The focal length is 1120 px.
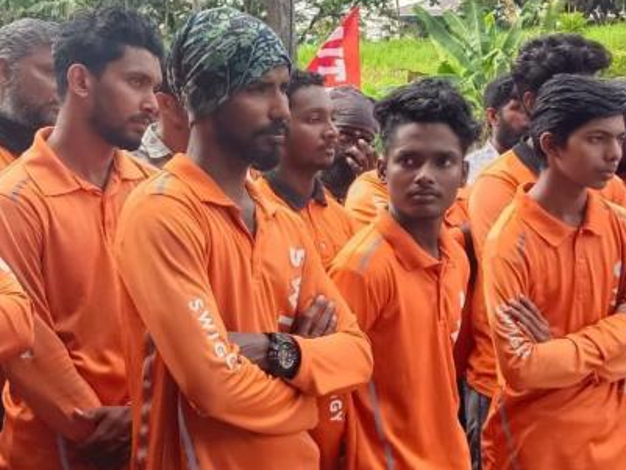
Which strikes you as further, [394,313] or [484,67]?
[484,67]

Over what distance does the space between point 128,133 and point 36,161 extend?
30 centimetres

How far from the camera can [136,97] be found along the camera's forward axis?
11.5 ft

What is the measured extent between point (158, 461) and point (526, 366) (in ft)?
4.06

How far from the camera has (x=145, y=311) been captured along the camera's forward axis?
2.71 m

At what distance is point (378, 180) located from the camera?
461 centimetres

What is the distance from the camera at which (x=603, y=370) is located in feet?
11.7

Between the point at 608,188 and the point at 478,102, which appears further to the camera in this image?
the point at 478,102

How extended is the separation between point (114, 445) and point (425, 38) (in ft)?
85.1

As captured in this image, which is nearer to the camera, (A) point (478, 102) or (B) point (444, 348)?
(B) point (444, 348)

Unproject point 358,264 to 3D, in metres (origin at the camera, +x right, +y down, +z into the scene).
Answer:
(0.13, 0.09, 3.34)

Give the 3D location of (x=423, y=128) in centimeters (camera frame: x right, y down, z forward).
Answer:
(35, -33, 356)

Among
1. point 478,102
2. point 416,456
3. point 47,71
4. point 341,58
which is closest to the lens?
point 416,456

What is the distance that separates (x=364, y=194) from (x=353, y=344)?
63.8 inches

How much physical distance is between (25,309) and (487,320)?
175 cm

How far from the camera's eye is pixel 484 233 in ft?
14.3

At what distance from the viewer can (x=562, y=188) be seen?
384cm

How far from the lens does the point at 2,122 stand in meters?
4.27

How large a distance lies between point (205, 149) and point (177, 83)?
0.22 m

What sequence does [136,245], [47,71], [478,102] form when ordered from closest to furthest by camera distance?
[136,245] < [47,71] < [478,102]

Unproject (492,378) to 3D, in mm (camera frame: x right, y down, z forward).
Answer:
(654, 525, 4133)

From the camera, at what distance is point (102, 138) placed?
137 inches

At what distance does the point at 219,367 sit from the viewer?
8.59 ft
